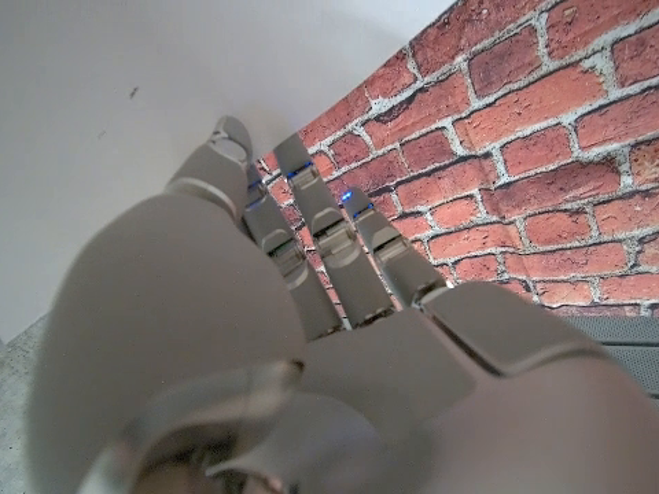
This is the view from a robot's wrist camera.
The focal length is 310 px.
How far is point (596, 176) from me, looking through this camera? 47.8 cm.
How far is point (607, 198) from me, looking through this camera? 48.7 cm.
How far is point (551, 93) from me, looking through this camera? 44.6 cm.
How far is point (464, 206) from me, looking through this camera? 60.0 cm.
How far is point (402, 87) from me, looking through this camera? 51.6 cm.
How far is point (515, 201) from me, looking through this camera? 55.0 cm.
